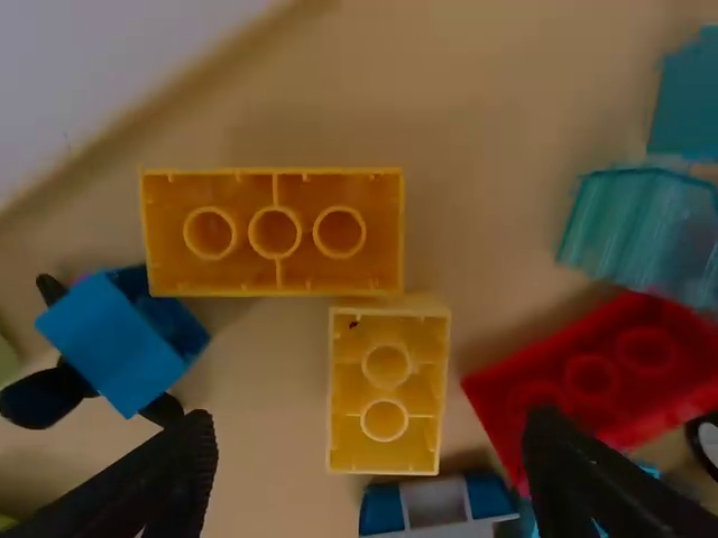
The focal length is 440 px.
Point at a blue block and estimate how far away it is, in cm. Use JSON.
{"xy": [130, 341], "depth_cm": 10.9}
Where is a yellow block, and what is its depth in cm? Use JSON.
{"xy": [238, 232], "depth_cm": 11.3}
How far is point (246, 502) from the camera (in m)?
0.155
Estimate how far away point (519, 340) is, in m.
0.145
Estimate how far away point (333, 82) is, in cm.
12.7
